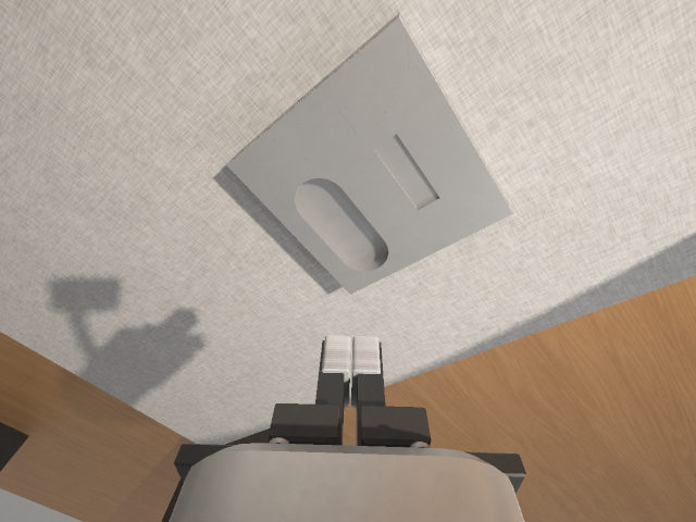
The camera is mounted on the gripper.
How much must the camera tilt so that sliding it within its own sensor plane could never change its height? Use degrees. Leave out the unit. 38
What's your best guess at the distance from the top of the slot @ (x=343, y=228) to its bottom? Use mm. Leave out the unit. 15
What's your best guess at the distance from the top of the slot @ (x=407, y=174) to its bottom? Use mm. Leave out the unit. 3
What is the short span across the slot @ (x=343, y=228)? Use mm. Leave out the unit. 47
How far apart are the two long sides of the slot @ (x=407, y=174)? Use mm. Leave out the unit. 21
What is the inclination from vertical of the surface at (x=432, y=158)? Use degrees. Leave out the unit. 90
